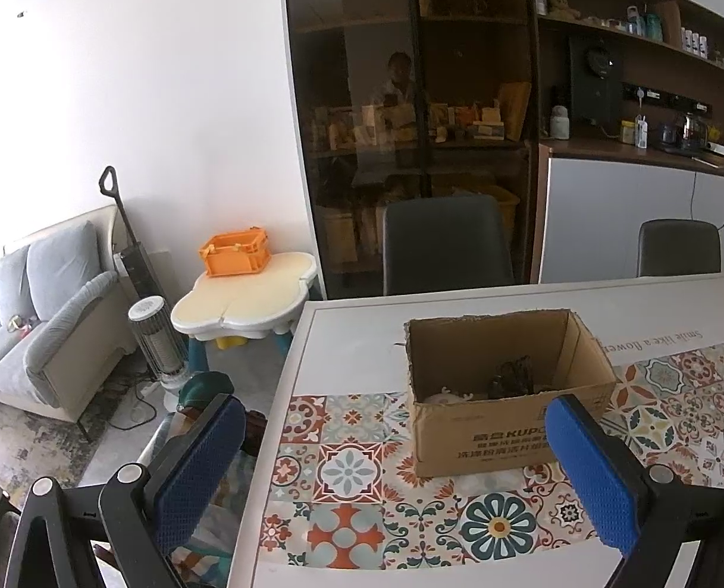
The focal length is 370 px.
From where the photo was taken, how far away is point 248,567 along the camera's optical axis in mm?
330

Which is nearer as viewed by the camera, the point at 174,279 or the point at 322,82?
the point at 322,82

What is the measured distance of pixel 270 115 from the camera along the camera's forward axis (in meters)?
1.462

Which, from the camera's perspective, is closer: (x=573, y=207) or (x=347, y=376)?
(x=347, y=376)

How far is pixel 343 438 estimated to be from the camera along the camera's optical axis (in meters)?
0.501

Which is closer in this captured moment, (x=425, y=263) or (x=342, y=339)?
(x=342, y=339)

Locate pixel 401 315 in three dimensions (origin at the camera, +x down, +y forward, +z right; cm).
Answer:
(4.4, 75.4, 8.2)

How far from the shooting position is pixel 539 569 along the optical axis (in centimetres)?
28.1

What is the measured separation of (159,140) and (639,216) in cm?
217.0

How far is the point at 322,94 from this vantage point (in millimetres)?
1134

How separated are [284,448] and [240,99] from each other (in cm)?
151.3

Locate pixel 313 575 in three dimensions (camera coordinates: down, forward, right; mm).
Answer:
(318, 323, -64)

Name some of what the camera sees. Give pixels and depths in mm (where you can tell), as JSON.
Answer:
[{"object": "striped bag", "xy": [215, 513], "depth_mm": 424}, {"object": "patterned runner", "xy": [352, 475], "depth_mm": 444}, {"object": "cream side table", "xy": [245, 296], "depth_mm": 1423}, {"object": "cardboard box", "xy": [510, 392]}]

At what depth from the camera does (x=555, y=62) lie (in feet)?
3.841

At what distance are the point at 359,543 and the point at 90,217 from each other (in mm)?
2167

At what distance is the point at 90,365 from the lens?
1459 millimetres

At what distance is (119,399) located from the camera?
63.59 inches

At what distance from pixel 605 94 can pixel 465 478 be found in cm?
160.4
